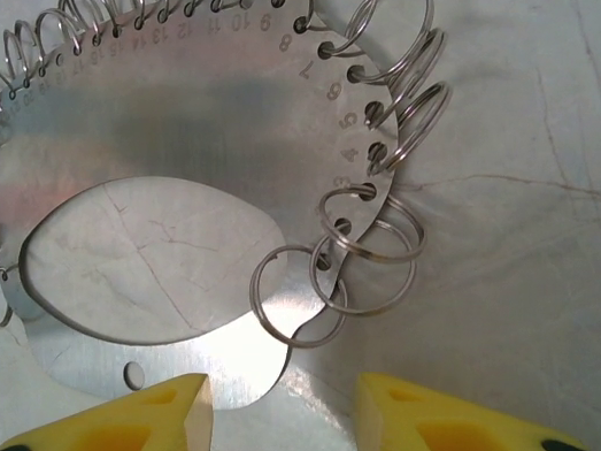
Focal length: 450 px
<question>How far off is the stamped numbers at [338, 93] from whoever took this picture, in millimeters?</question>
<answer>It's roughly 108 mm from the lens.</answer>
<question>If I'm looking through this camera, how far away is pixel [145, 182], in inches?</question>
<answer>It's 5.4 in away.</answer>
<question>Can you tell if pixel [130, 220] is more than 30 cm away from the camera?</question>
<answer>nope</answer>
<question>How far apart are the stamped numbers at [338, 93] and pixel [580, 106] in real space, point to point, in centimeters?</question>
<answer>It comes to 4.9 cm.</answer>
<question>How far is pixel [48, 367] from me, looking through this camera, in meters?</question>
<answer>About 0.158 m from the camera.</answer>
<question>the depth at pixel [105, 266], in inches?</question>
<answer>It's 5.7 in away.</answer>
